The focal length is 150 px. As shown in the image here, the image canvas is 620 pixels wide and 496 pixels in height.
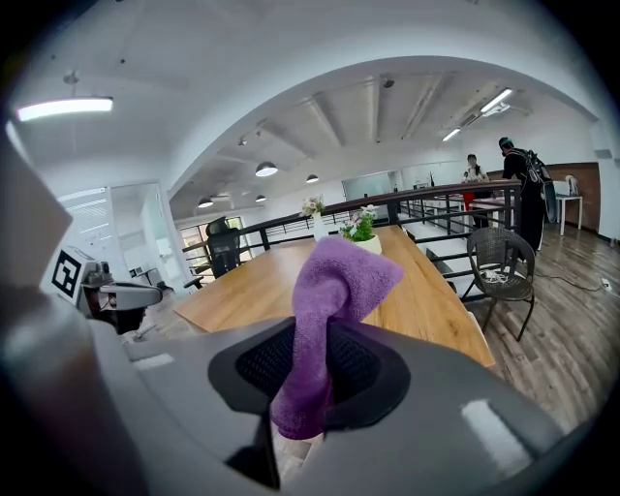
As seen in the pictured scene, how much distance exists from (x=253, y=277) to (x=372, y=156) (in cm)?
664.0

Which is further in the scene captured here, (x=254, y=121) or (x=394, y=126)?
(x=394, y=126)

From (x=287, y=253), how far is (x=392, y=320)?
29.89 inches

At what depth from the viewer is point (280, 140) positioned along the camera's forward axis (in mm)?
3821

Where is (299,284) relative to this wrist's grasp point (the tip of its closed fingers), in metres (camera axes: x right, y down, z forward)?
(-0.003, -0.024, 0.002)

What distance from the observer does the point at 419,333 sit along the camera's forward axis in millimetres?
195

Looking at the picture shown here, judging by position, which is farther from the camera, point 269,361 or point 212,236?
point 212,236

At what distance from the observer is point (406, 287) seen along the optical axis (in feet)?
1.061

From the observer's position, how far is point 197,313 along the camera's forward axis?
41.1cm

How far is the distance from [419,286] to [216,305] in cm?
63.5

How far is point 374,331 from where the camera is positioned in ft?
0.231

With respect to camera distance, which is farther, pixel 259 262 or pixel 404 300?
pixel 259 262

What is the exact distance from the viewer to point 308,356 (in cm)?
8.7

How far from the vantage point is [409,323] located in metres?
0.224

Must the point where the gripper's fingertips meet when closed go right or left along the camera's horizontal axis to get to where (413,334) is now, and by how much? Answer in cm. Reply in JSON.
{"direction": "right", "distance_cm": 17.9}

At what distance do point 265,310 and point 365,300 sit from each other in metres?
0.353

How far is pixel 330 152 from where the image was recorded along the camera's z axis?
572.3cm

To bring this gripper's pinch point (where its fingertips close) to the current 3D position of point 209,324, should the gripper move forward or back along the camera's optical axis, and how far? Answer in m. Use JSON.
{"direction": "forward", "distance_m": 0.239}

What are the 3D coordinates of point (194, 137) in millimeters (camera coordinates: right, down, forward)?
(-1736, -1602, 1488)

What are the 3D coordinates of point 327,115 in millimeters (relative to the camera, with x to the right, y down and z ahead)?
(447, -3783, 3397)

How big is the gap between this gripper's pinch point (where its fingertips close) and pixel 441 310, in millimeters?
294

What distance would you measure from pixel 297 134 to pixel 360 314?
544.5cm

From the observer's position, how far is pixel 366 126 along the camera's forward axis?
4.114 m

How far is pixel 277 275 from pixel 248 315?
0.806 feet

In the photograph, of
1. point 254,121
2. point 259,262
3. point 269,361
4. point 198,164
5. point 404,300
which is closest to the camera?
point 269,361

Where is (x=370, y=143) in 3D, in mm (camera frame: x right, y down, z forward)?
(2406, -4241, 5103)

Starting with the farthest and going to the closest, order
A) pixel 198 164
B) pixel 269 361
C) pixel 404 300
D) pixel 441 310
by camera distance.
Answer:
pixel 198 164 → pixel 404 300 → pixel 441 310 → pixel 269 361
